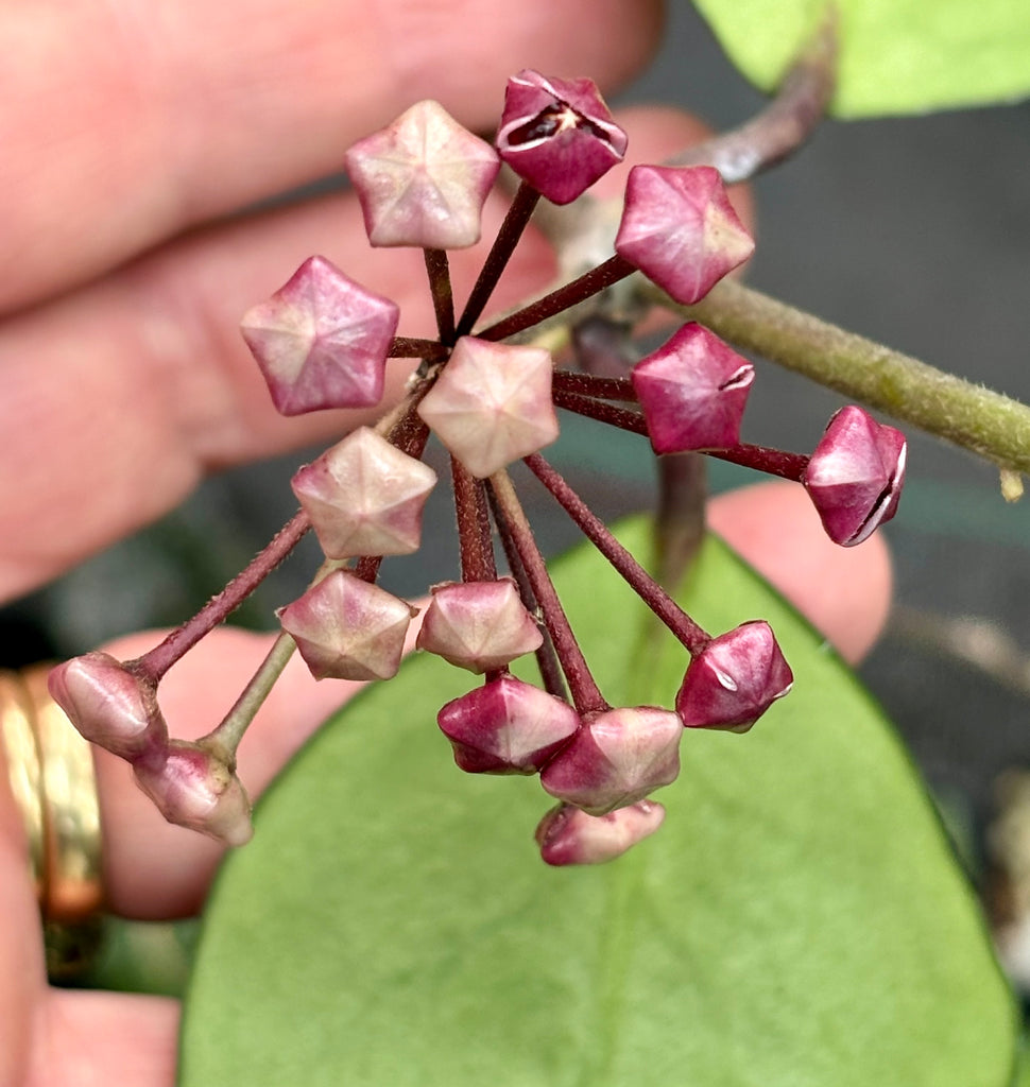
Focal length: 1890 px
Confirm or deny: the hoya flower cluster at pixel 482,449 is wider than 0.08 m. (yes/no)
No
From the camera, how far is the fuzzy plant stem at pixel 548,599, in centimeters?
Somewhere near 12.3 cm.
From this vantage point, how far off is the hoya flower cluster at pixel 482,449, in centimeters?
The depth is 11.6 cm.
